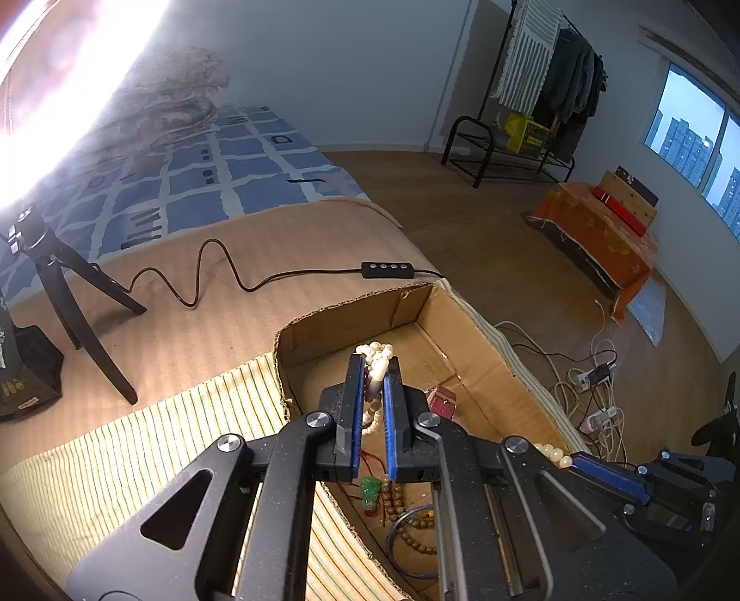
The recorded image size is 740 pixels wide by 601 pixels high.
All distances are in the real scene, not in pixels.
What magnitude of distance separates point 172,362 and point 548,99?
2.279 metres

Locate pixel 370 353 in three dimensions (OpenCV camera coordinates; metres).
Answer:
(0.000, 0.027, 0.123)

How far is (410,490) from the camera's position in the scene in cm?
19.2

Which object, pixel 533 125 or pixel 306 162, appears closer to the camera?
pixel 306 162

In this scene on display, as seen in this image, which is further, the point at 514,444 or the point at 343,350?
the point at 343,350

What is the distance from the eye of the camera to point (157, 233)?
0.366 m

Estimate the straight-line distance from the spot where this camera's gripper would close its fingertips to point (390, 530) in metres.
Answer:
0.150

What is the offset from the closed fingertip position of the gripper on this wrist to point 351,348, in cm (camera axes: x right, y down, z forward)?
(-1.9, 2.1, 14.5)

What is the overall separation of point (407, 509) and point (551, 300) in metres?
1.026

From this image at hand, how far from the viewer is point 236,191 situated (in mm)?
484

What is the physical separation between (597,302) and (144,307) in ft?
4.995

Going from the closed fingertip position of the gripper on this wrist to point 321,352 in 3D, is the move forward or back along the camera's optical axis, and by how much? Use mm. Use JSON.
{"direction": "forward", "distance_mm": 130}

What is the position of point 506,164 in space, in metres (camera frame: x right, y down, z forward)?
(1.150, -1.086, 2.060)

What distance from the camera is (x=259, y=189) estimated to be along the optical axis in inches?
19.57

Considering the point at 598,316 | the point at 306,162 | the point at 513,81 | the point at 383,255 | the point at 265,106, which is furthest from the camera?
the point at 513,81

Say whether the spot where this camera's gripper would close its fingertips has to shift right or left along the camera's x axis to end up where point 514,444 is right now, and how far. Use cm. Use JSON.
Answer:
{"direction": "right", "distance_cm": 4.1}

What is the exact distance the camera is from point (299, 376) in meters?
0.245

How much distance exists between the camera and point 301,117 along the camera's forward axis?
4.205ft

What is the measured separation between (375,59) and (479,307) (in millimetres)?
1408

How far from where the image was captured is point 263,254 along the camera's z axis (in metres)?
0.358

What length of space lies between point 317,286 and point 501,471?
30.0 cm

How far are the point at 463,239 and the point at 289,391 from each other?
3.386 feet

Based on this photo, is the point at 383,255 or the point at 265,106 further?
the point at 265,106

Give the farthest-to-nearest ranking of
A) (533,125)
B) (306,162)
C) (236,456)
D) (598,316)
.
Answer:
1. (533,125)
2. (598,316)
3. (306,162)
4. (236,456)

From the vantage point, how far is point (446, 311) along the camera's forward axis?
27.3 cm

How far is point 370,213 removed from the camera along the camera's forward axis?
479mm

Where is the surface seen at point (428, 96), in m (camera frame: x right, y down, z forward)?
(0.372, -1.264, 1.509)
